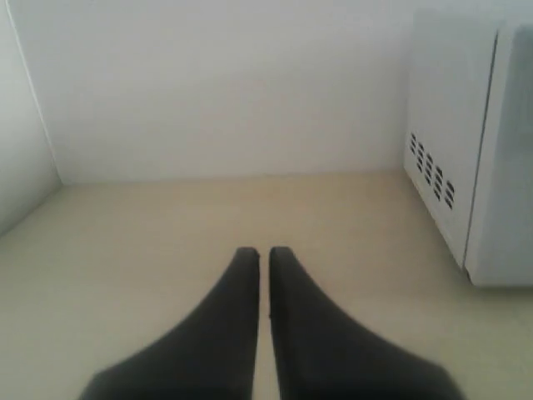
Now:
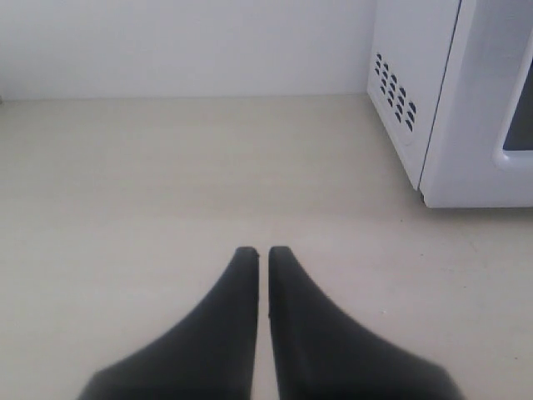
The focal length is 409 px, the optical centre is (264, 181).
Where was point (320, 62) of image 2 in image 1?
[355, 141]
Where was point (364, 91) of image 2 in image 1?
[401, 167]
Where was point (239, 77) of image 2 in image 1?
[278, 157]
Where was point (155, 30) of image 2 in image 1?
[202, 118]
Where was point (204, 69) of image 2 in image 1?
[246, 151]
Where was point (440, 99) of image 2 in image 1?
[477, 180]
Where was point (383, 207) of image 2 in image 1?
[428, 286]
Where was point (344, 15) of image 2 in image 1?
[377, 99]
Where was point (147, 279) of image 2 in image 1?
hidden
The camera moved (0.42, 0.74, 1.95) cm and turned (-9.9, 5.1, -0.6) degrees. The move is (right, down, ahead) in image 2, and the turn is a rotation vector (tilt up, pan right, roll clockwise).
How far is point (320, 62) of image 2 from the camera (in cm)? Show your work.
In image 1: (355, 141)
Lens distortion: small
Corrected for the turn = (355, 141) rotated by (9.9, -5.1, 0.6) degrees = (320, 70)
Disparity in y = 70 - 62 = 8 px, too small to triangulate
Depth ~ 63.9 cm
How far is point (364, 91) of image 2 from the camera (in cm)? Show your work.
In image 1: (401, 167)
Lens distortion: small
Corrected for the turn = (401, 167) rotated by (9.9, -5.1, 0.6) degrees = (364, 98)
Disparity in y = 98 - 91 = 7 px, too small to triangulate
Depth ~ 66.6 cm
